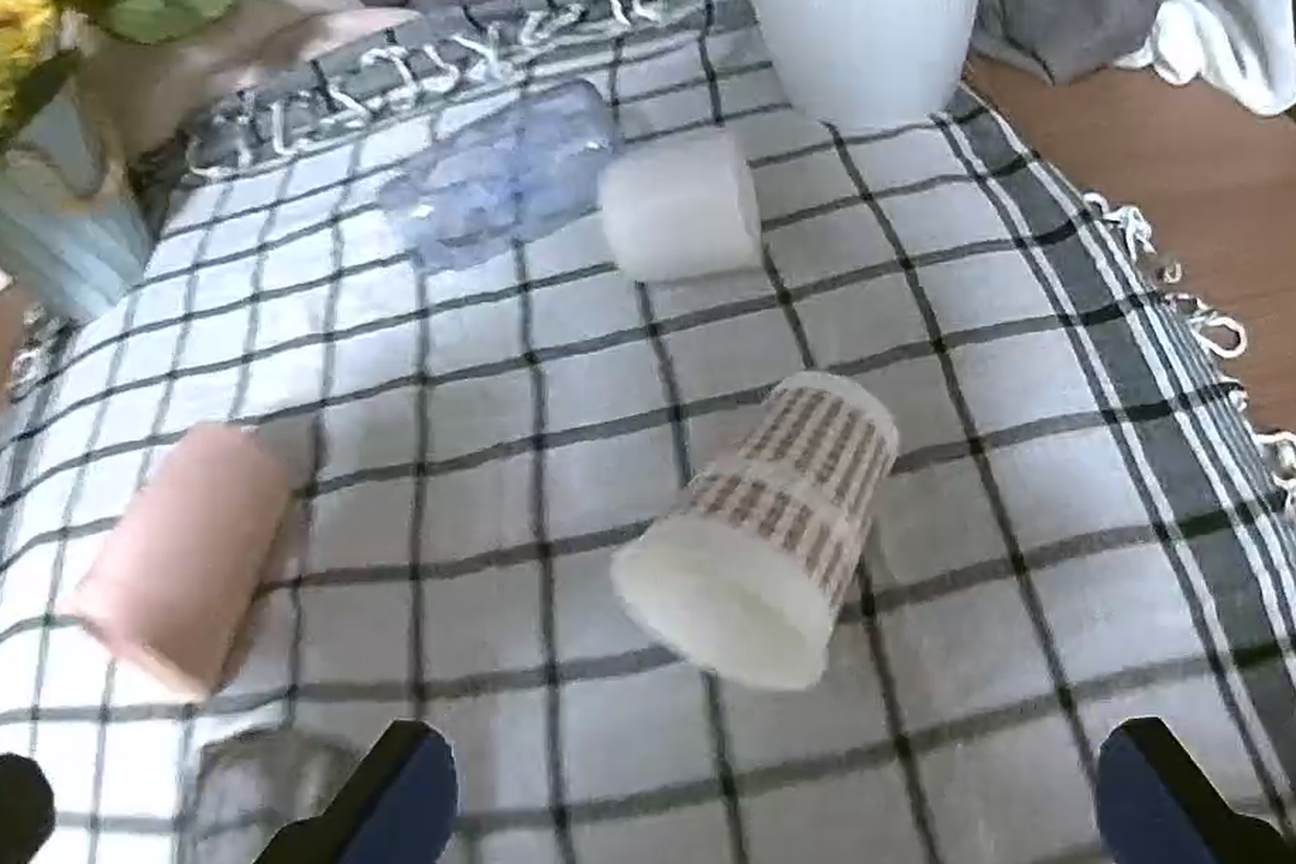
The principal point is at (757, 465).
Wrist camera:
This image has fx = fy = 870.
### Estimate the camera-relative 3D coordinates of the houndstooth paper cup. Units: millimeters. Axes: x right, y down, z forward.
[-9, 25, 245]

